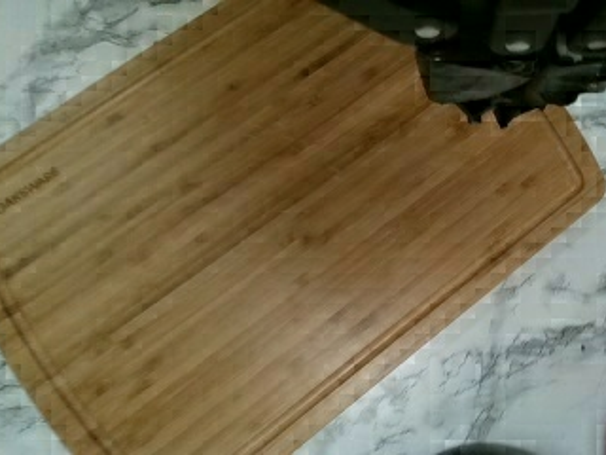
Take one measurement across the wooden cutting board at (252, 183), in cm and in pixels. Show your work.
Real size ≈ 29.3 cm
Edge pixels: (161, 44), (380, 378)
Size in pixels = sqrt((380 - 161)^2 + (378 - 44)^2) = 399 px
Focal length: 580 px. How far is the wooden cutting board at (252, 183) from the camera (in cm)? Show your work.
Distance = focal length * real size / size in pixels = 580 * 29.3 / 399 = 42.6 cm
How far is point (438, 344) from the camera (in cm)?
41.6
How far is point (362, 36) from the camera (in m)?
0.45
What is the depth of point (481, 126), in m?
0.44
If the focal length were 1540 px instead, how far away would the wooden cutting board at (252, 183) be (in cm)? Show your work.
Distance = focal length * real size / size in pixels = 1540 * 29.3 / 399 = 113.1 cm
